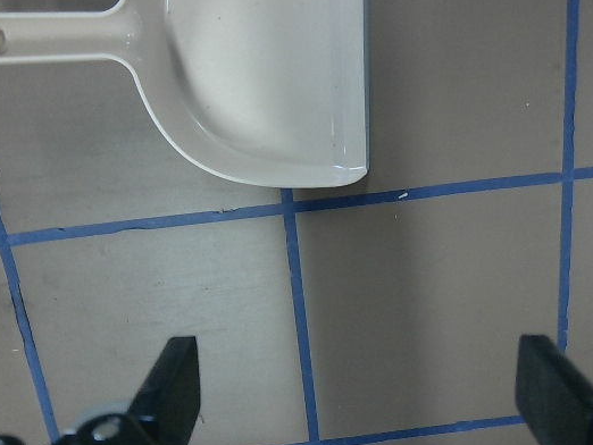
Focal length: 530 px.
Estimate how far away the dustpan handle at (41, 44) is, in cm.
33.1
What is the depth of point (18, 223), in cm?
43.8
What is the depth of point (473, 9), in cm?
41.5
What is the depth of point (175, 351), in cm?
13.2
